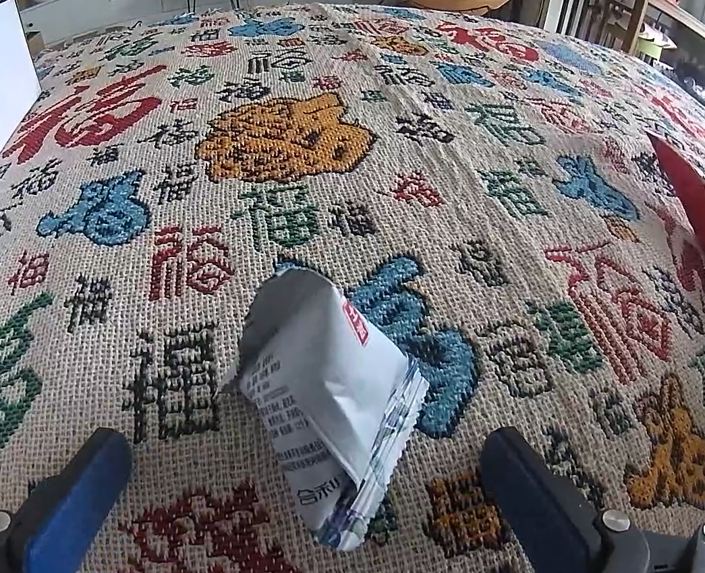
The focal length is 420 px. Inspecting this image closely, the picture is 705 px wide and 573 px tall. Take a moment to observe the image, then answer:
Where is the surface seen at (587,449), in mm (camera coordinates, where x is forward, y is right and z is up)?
(113, 79, -51)

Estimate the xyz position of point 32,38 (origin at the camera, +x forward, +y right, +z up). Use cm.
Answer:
(159.9, -183.8, 155.4)

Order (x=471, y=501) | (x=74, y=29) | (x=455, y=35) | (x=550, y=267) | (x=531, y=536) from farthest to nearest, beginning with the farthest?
(x=74, y=29)
(x=455, y=35)
(x=550, y=267)
(x=471, y=501)
(x=531, y=536)

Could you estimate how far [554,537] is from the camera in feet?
0.220

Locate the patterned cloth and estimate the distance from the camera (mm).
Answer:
(431, 171), 199 mm

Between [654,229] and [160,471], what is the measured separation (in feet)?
0.877

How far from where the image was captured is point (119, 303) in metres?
0.133

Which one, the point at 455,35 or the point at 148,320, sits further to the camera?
the point at 455,35

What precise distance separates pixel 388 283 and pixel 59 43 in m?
2.965

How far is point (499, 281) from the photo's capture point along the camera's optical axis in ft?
0.514

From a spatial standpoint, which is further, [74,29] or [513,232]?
[74,29]

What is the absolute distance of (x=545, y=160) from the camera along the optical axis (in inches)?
8.60

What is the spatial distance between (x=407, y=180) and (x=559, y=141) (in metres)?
0.125

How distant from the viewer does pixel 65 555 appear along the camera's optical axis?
5.6 centimetres

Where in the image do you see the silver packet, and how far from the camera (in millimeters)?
[330, 389], 77 millimeters

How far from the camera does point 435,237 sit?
16.6 cm

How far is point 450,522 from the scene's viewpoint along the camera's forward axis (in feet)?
0.322

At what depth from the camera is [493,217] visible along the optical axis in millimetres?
179

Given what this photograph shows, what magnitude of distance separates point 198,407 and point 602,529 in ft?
0.360
